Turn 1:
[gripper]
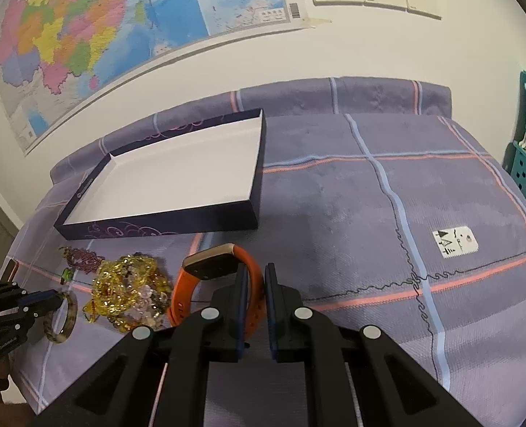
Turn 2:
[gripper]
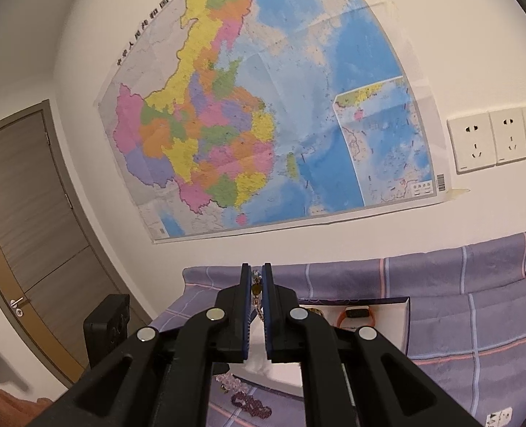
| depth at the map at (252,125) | 15.6 inches. |
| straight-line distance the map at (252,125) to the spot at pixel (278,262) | 12.7 inches. |
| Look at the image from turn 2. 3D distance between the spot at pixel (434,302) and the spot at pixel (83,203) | 69.7 inches. |
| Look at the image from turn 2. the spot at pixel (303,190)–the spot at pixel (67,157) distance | 63.2 inches. |
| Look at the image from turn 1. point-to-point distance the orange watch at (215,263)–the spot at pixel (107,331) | 4.8 inches. |
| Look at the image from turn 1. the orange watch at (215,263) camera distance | 5.3 inches. |
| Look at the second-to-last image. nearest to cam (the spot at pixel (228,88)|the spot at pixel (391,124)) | The spot at pixel (391,124). |
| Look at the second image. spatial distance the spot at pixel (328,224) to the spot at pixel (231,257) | 11.9 inches. |
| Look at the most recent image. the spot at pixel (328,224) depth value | 16.6 inches. |
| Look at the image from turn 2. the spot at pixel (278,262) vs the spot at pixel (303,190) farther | The spot at pixel (278,262). |
